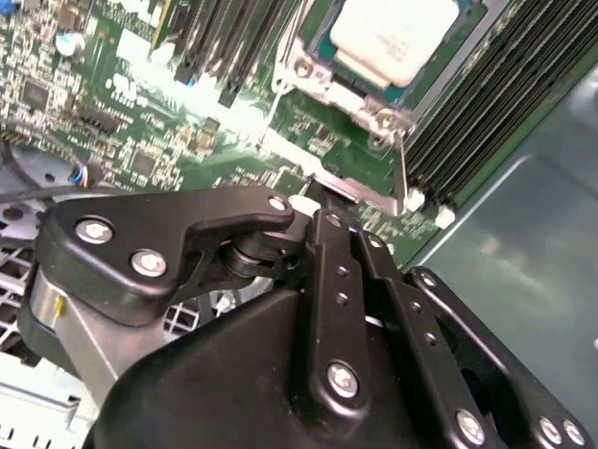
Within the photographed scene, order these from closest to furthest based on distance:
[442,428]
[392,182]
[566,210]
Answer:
[442,428]
[566,210]
[392,182]

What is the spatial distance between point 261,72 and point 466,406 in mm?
157

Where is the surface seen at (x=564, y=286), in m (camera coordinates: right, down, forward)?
(0.100, 0.023, 0.141)

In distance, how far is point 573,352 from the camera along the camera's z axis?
128 millimetres

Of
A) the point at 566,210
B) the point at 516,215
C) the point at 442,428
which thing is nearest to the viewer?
the point at 442,428

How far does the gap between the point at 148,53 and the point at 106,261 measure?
0.143 metres

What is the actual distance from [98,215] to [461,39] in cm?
16.5

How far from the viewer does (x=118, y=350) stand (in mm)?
65

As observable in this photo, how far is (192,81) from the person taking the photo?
0.168 metres

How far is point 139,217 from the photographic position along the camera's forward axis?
0.079 m

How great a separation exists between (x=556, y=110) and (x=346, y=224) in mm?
135

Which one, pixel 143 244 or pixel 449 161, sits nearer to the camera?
pixel 143 244

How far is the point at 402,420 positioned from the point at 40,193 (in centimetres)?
20.5

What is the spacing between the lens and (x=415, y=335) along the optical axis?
83 mm

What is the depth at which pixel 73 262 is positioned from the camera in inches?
2.53

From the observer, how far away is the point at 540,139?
0.183m

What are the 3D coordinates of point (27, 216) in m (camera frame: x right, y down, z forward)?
(-0.173, -0.005, 0.240)

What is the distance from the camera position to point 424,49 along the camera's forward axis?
16.2cm

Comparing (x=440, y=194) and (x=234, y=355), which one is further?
(x=440, y=194)

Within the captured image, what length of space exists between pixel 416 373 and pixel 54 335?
72mm

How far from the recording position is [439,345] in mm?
84

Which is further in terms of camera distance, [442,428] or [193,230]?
[193,230]

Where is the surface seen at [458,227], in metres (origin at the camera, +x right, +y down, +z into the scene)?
(0.089, 0.002, 0.211)
